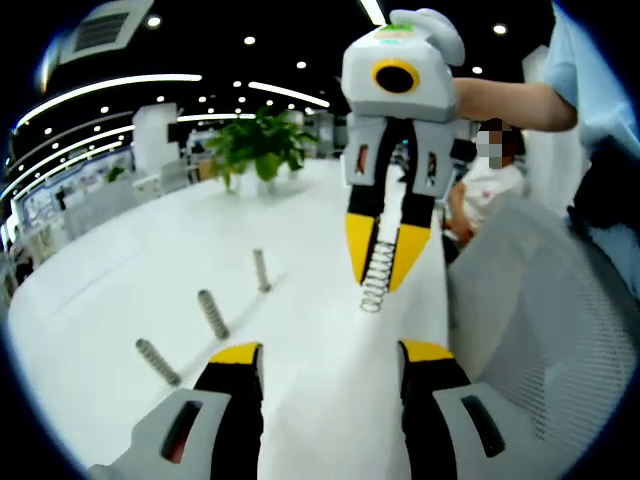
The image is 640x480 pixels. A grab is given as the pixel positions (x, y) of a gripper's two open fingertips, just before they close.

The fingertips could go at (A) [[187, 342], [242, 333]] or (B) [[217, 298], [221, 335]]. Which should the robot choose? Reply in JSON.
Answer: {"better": "B", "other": "misses"}

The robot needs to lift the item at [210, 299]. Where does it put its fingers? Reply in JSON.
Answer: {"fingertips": [[195, 318], [231, 314]]}

